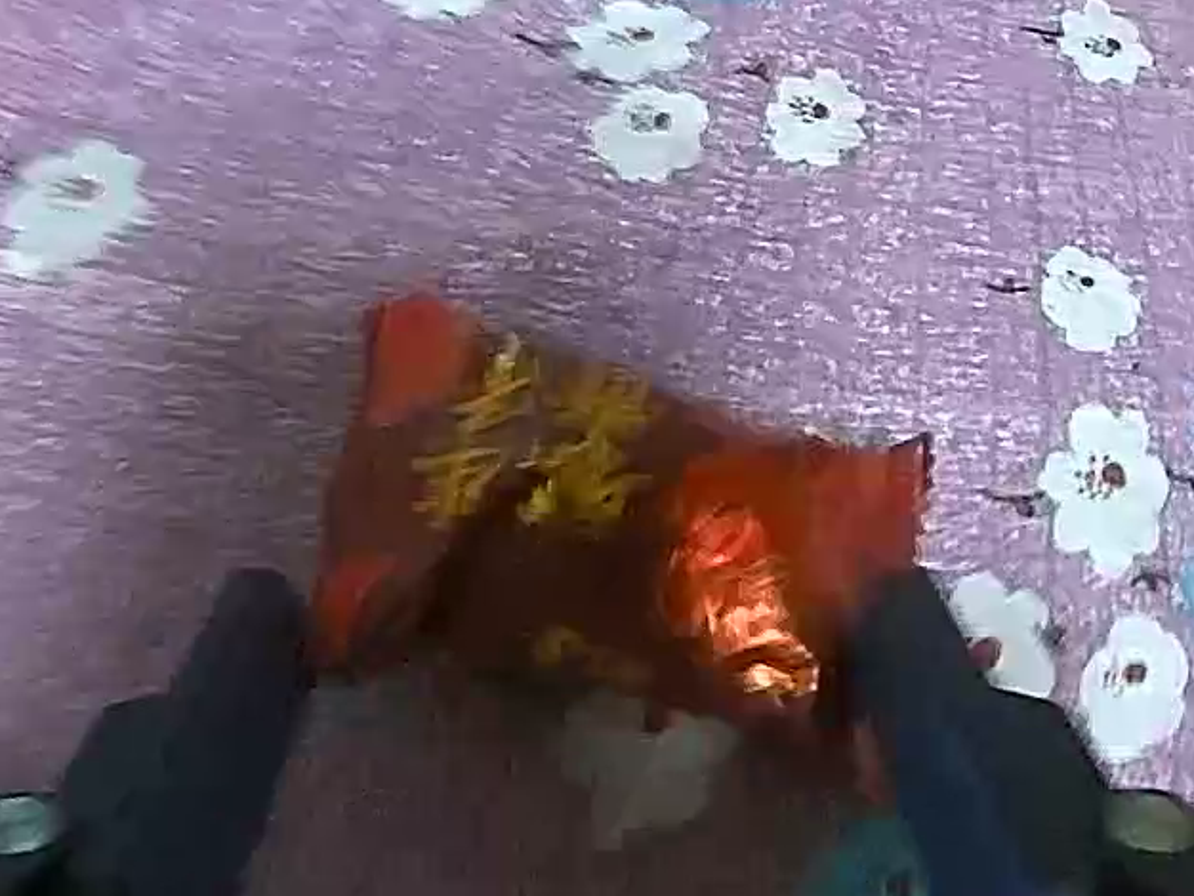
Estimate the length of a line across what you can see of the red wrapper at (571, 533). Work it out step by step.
Real span ≈ 5.5 cm
Edge pixels: (334, 475), (860, 604)
Apparent span = √((860 - 334)² + (604 - 475)²) = 542 px
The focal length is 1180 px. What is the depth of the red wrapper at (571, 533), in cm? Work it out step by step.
Depth = focal length × real span / apparent span = 1180 × 5.5 / 542 = 12.0 cm
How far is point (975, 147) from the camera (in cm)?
19.7
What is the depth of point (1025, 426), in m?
0.165
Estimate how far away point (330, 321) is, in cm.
16.0
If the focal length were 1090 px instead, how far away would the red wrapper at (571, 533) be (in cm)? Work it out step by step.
Depth = focal length × real span / apparent span = 1090 × 5.5 / 542 = 11.1 cm
